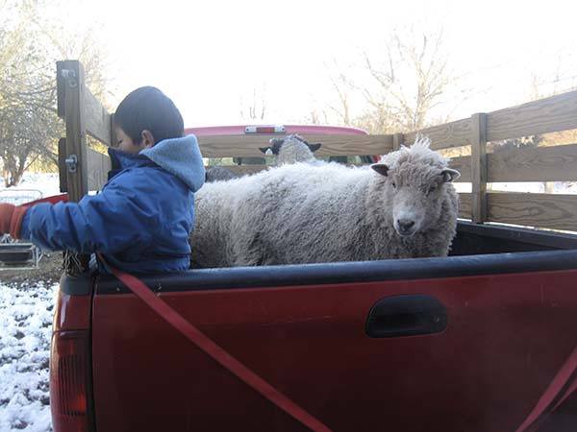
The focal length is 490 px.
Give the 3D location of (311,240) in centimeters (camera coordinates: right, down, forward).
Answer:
(17, 18, 361)

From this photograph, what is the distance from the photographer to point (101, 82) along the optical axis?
21.2 metres

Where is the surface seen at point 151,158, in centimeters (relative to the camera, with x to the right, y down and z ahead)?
(-50, -21, 180)

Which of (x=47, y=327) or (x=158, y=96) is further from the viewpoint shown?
(x=47, y=327)

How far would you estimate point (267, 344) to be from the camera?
1.46m

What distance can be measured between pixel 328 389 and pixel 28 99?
55.6ft

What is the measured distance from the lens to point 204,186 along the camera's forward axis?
4.50 metres

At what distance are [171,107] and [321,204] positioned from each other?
1.84 m

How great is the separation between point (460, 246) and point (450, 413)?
2879mm

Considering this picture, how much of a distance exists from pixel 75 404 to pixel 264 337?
1.88ft

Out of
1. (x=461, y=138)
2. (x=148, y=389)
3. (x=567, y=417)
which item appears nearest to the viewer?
(x=148, y=389)

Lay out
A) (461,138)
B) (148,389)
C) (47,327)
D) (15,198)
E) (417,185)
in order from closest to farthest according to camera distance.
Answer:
1. (148,389)
2. (417,185)
3. (461,138)
4. (47,327)
5. (15,198)

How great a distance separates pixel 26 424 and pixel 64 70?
3128mm

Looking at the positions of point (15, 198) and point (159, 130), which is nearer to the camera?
point (159, 130)

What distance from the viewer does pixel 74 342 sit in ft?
4.56

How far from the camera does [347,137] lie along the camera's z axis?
19.3 feet

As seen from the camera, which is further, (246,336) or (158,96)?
(158,96)

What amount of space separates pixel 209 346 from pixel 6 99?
17.0 meters

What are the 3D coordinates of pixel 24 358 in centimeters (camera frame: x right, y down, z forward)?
(-263, 142, 489)

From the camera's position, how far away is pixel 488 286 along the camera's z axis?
5.23 ft

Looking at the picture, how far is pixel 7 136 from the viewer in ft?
56.8

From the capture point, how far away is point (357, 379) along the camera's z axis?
1.53 m

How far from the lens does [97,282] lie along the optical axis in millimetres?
1445
